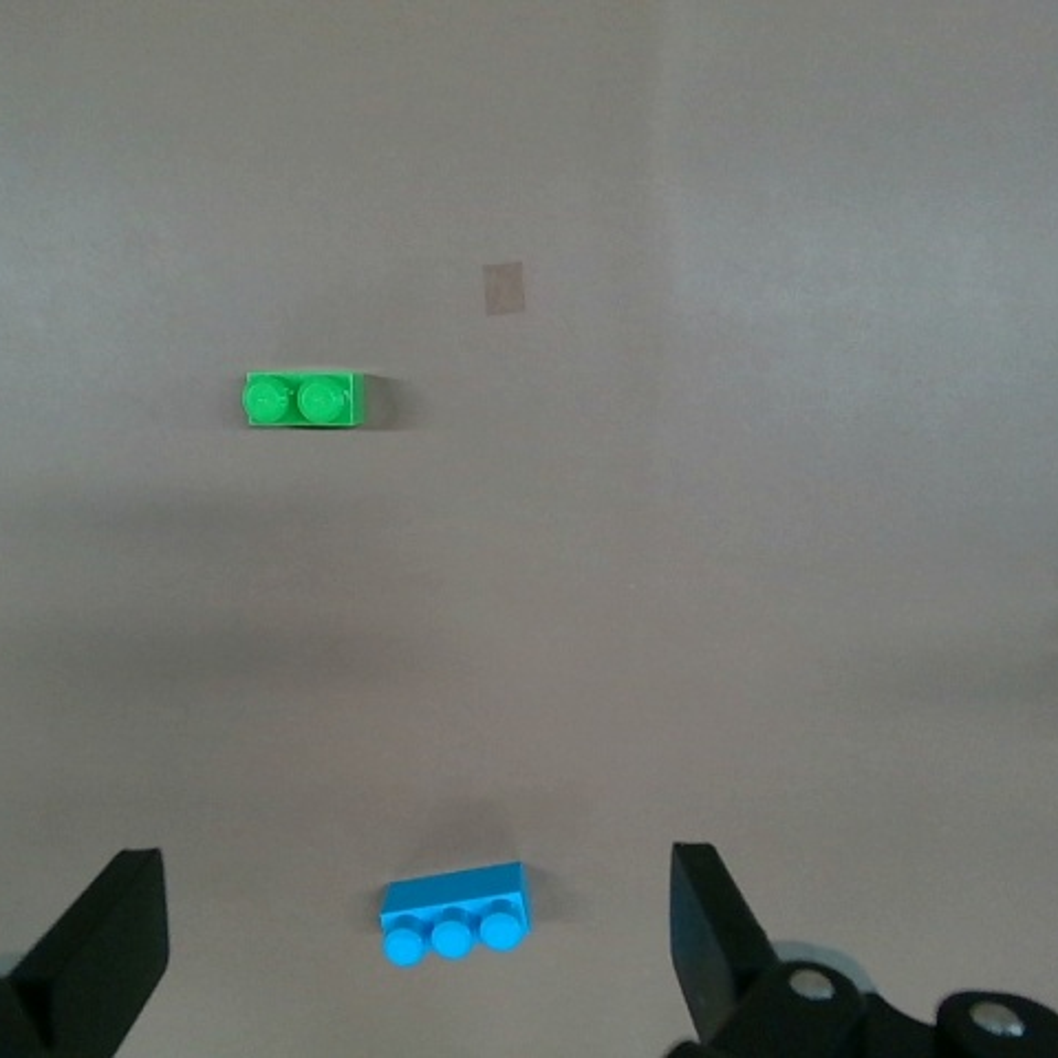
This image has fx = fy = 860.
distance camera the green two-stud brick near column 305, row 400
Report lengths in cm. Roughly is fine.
That's 49cm.
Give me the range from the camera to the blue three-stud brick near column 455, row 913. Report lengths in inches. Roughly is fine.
The camera is 22in from the blue three-stud brick near column 455, row 913.
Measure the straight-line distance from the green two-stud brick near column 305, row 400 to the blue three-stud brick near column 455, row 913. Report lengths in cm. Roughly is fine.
Best guess: 34cm.
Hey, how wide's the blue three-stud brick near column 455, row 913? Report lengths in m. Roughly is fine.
I'd say 0.05m.
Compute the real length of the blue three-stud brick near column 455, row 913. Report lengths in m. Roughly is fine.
I make the blue three-stud brick near column 455, row 913 about 0.10m.
